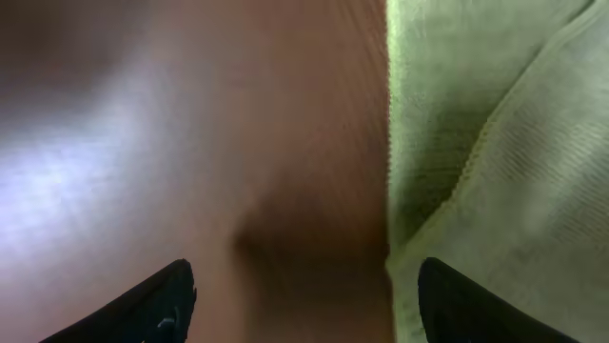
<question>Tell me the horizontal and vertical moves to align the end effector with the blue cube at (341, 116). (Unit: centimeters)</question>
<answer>I can't see the blue cube here.</answer>
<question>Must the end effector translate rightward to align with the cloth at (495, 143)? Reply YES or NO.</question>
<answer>YES</answer>
